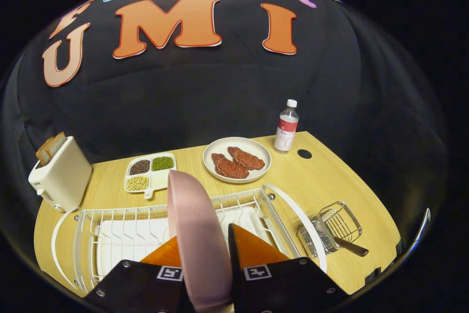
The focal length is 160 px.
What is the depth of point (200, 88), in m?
0.48
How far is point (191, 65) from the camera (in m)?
0.42
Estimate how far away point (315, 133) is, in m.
0.69
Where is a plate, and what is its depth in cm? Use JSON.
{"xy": [246, 144], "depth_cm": 50.9}
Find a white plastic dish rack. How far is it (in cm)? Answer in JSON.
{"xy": [120, 234], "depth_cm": 25.5}
